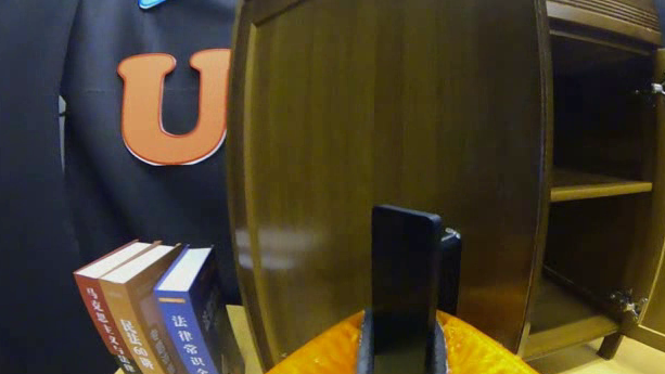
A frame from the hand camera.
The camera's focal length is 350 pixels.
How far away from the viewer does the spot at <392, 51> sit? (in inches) About 6.7 inches
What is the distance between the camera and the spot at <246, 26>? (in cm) About 27.1 centimetres
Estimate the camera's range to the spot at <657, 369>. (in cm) About 28.8 centimetres
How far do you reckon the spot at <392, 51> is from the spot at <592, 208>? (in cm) About 51.0 centimetres
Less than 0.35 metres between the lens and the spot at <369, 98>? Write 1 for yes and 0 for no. 1
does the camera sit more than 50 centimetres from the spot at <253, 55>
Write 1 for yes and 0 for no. 0
